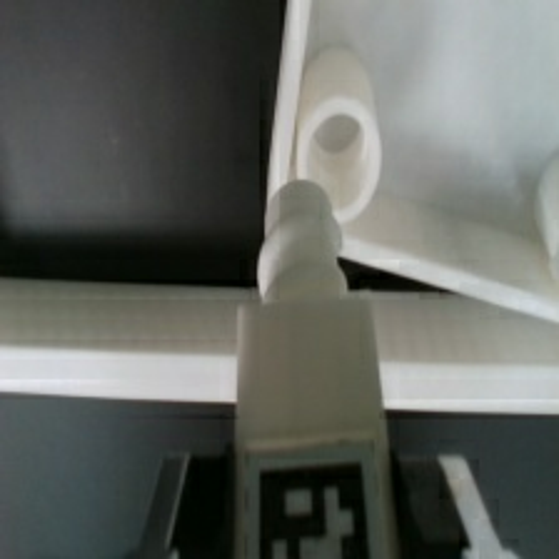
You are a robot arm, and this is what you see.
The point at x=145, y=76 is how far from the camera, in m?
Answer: approx. 0.176m
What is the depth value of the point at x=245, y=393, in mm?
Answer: approx. 78mm
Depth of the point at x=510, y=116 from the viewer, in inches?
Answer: approx. 6.7in
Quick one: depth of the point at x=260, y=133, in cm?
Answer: approx. 18.4cm
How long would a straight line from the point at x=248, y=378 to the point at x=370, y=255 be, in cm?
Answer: approx. 10.8cm
